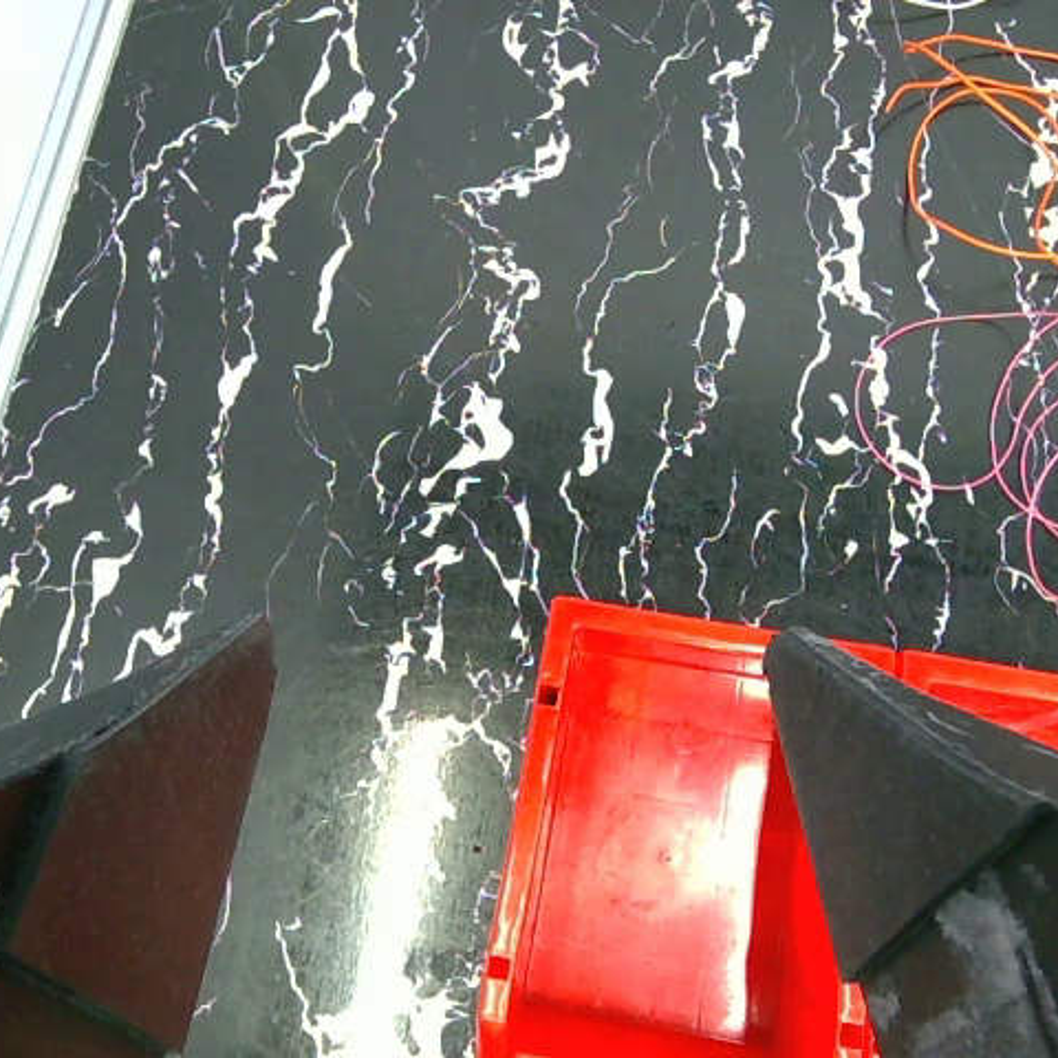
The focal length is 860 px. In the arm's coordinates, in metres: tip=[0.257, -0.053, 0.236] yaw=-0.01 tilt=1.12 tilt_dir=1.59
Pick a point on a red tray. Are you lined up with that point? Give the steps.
Red tray: pixel (657, 931)
Where the gripper would land, going straight down: (552, 702)
Gap right in the image ≈ 0.041 m
Gap up in the image ≈ -0.087 m
Image right, in the arm's axes = (cos(yaw), sin(yaw)) = (cos(-0.01), sin(-0.01)) = (1.000, -0.010)
Image up, in the arm's axes = (-sin(yaw), cos(yaw)) = (0.010, 1.000)
Move = gap right × image right + gap up × image up = 0.041 × (1.000, -0.010) + (-0.087) × (0.010, 1.000) = (0.040, -0.087) m
Target = tip + move = (0.257, -0.053) + (0.040, -0.087) = (0.297, -0.140) m
Length of the move = √(0.040² + (-0.087)²) = 0.096 m
Lined up (within 0.02 m)? 0.096 ≥ 0.02, so no
